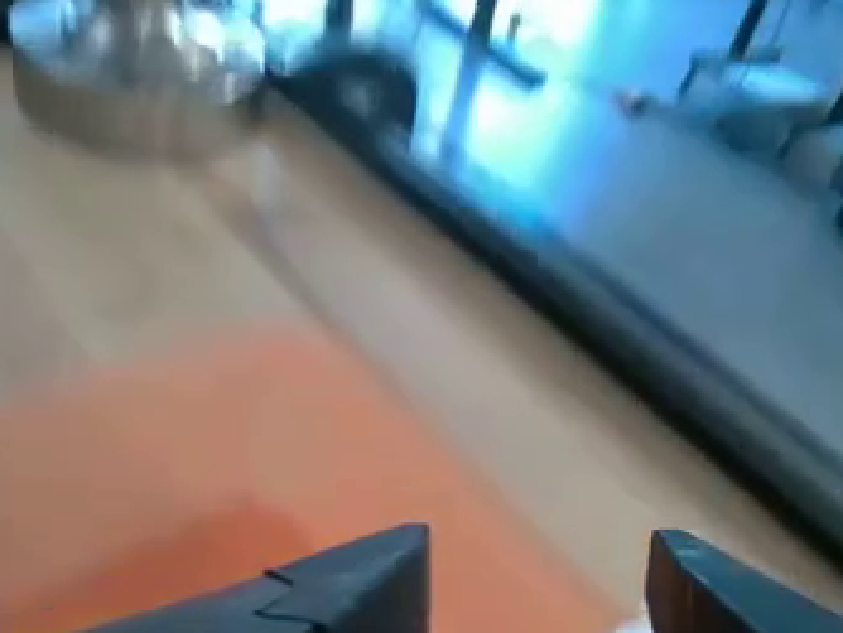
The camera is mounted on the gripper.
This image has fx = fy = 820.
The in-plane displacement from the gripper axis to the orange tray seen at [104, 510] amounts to 12.7 cm left and 6.1 cm down.
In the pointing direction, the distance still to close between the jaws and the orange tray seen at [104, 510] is 13.6 cm.
